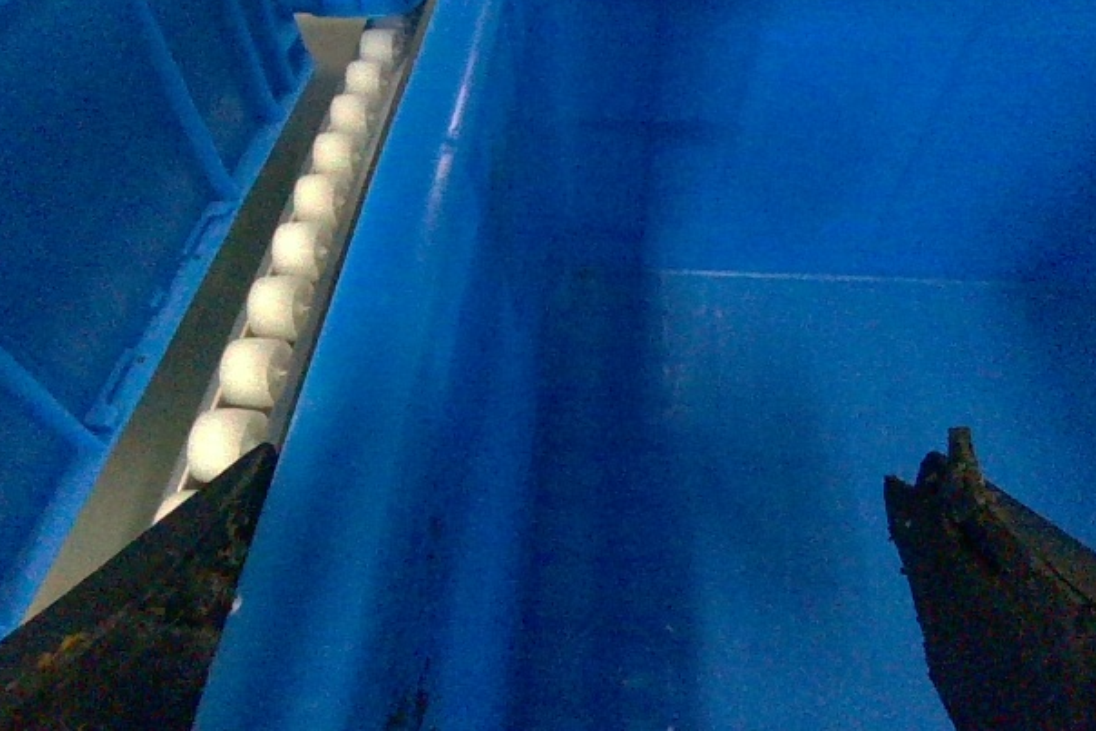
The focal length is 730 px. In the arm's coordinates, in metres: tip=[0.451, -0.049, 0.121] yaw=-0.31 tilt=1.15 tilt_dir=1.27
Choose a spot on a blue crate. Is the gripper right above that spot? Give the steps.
Blue crate: pixel (131, 64)
Spot straight below the gripper: (597, 675)
Offset right in the picture ≈ -0.177 m
Offset up in the picture ≈ 0.219 m
Picture right, in the arm's axes = (cos(yaw), sin(yaw)) = (cos(-0.31), sin(-0.31)) = (0.952, -0.305)
Picture up, in the arm's axes = (-sin(yaw), cos(yaw)) = (0.305, 0.952)
Move = offset right × picture right + offset up × picture up = -0.177 × (0.952, -0.305) + 0.219 × (0.305, 0.952) = (-0.102, 0.262) m
Target = tip + move = (0.451, -0.049) + (-0.102, 0.262) = (0.349, 0.213) m
Distance to move = √((-0.102)² + 0.262²) = 0.281 m
Lined up (within 0.02 m)? 0.281 ≥ 0.02, so no
